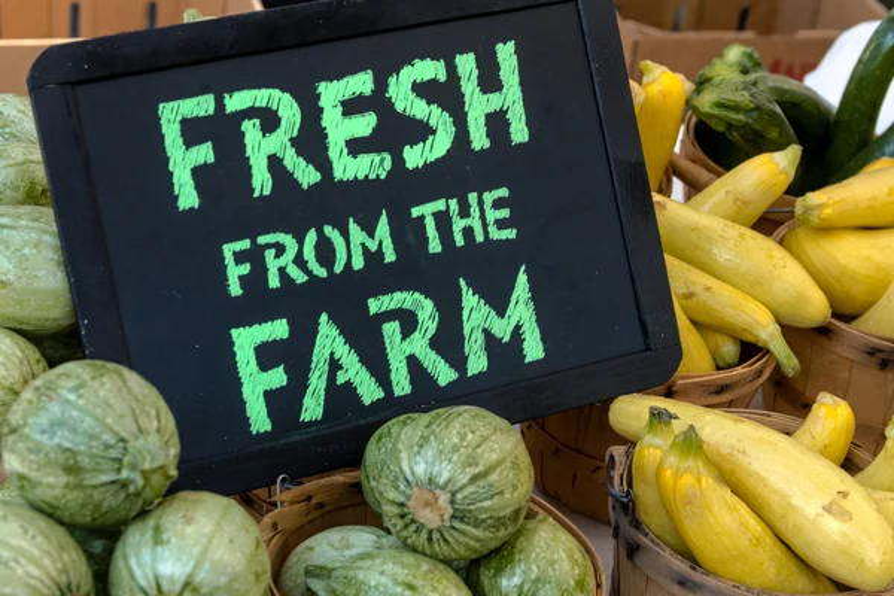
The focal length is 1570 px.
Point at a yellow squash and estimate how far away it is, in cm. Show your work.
Pixel: (742, 262)
Edges: (654, 206), (829, 316)
Size in pixels = √((829 − 654)² + (316 − 206)²) = 207 px
Real size ≈ 18.3 cm
Depth = focal length × real size ÷ size in pixels = 1570 × 18.3 ÷ 207 = 138.8 cm
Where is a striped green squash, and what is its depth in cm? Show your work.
Pixel: (453, 483)
Edges: (382, 513), (526, 453)
Size in pixels = √((526 − 382)² + (513 − 453)²) = 156 px
Real size ≈ 10.0 cm
Depth = focal length × real size ÷ size in pixels = 1570 × 10.0 ÷ 156 = 100.6 cm
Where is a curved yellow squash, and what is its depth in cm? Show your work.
Pixel: (727, 526)
Edges: (662, 459), (796, 593)
Size in pixels = √((796 − 662)² + (593 − 459)²) = 190 px
Real size ≈ 13.1 cm
Depth = focal length × real size ÷ size in pixels = 1570 × 13.1 ÷ 190 = 108.2 cm
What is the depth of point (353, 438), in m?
1.10
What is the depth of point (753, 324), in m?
1.34
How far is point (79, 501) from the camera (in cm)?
91.0
